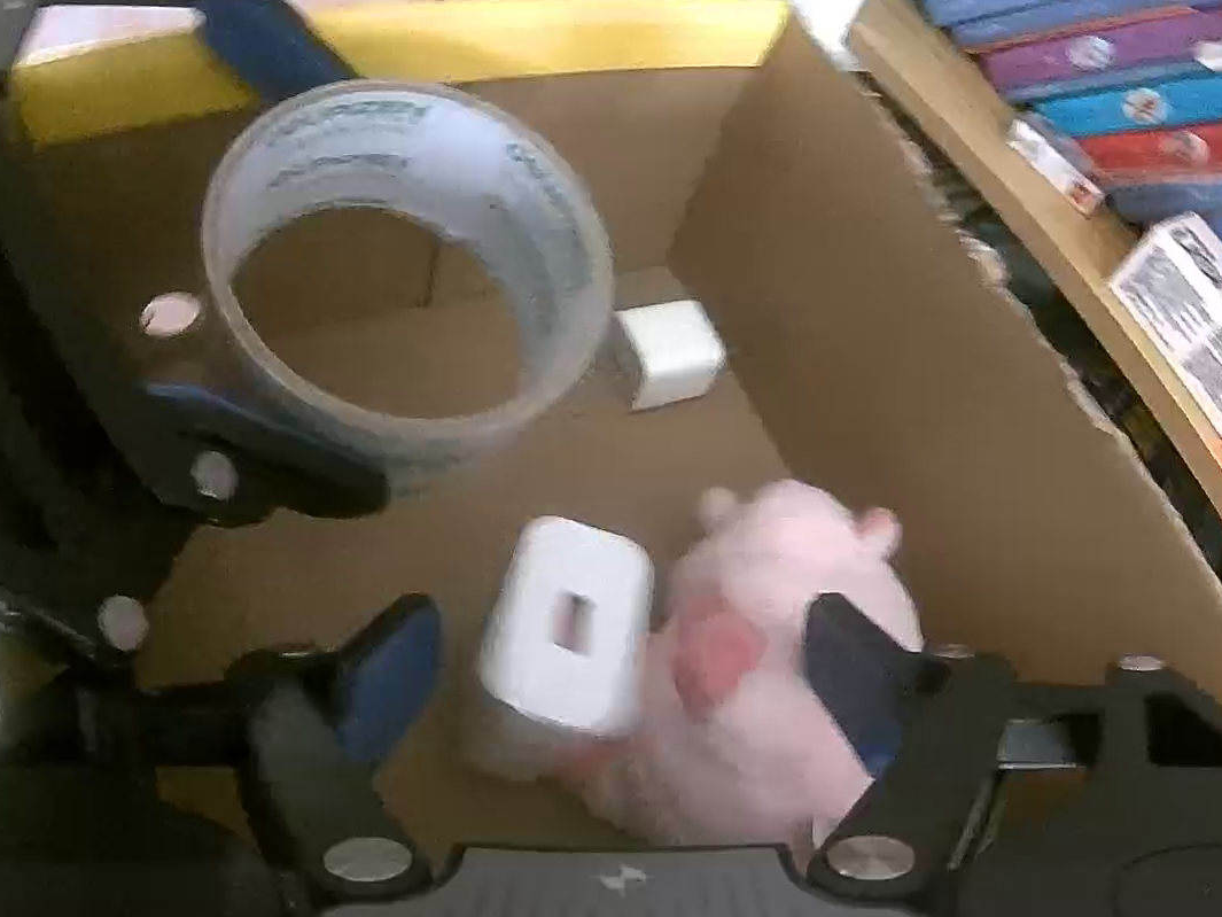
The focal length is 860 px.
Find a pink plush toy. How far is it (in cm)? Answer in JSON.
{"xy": [732, 753], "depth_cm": 15.4}
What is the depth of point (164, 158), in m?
0.180
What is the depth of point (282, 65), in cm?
15.8
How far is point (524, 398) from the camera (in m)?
0.153
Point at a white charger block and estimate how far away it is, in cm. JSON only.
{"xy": [668, 349], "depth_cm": 26.4}
